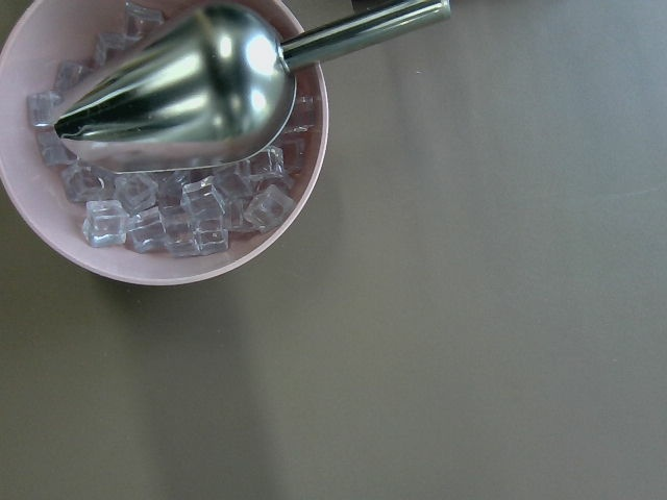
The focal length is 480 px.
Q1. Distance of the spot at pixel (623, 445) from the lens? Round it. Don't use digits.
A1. thirty-nine centimetres

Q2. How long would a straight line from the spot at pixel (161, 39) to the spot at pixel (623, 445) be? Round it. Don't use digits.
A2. forty-five centimetres

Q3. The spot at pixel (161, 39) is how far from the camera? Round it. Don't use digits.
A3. twenty-eight centimetres

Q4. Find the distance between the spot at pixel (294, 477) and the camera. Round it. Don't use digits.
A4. thirty-eight centimetres

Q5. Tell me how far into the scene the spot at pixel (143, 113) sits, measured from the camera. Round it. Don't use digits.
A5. twenty-eight centimetres

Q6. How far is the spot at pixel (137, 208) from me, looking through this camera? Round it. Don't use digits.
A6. thirty-two centimetres

